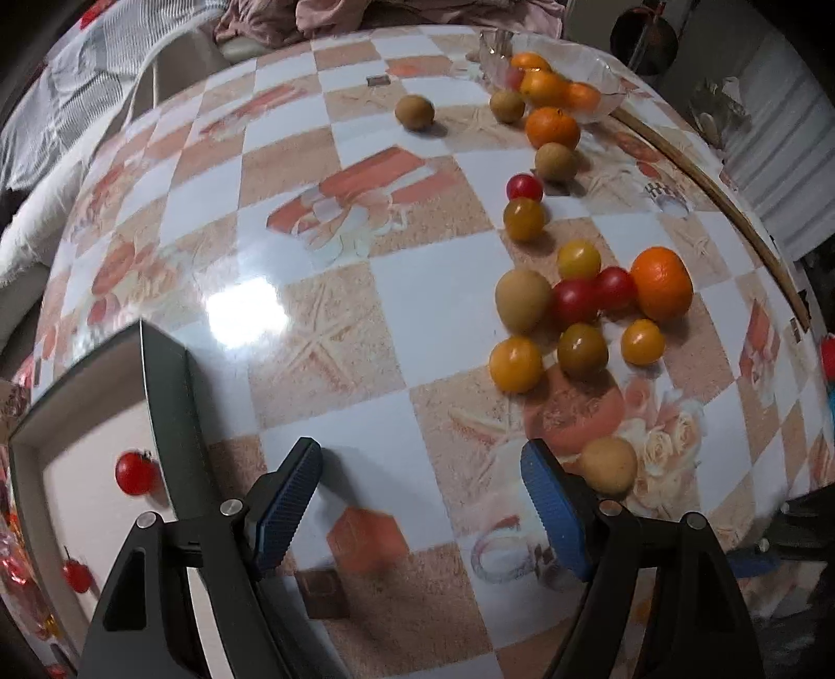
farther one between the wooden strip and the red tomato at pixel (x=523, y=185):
wooden strip
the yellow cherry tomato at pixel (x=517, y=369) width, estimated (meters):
0.021
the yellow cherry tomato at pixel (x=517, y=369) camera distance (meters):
0.116
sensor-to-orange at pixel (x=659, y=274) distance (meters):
0.118
